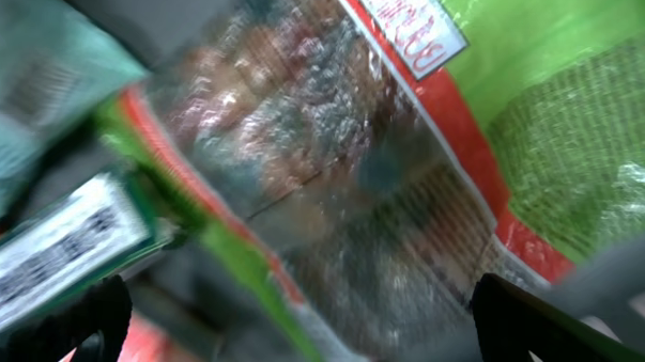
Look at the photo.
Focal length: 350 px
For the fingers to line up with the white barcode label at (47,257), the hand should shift 9 centimeters to the left.
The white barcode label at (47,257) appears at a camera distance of 12 centimeters.
